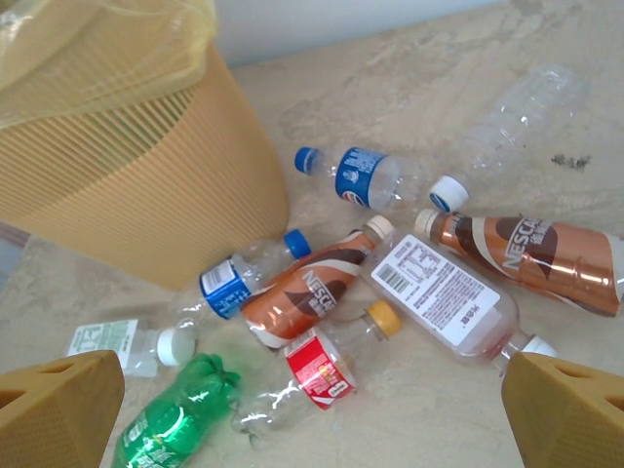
If a card slides sideways across the lens and the blue-label bottle seen at 368,180 is still visible after the crushed bottle seen at 518,112 is hidden, which side did the card come from, left or right?
(A) left
(B) right
B

If this photo were flipped vertically, top to bottom, would the green bottle seen at 175,424 be on the right or left side of the white-label bottle seen at 439,296?
(A) right
(B) left
B

Which sideways nudge to the brown bottle seen at 302,296 is the risky one with the small white bottle seen at 122,343 nearby, right or left from the camera's view?
(A) right
(B) left
B

If you slide a card upward over the picture from the bottom, which of the crushed bottle seen at 518,112 or the brown bottle seen at 302,296 disappears later?
(A) the crushed bottle
(B) the brown bottle
A

Would the green bottle seen at 175,424 have to shift right in the image to move horizontally toward the red-label bottle seen at 312,375?
(A) yes
(B) no
A

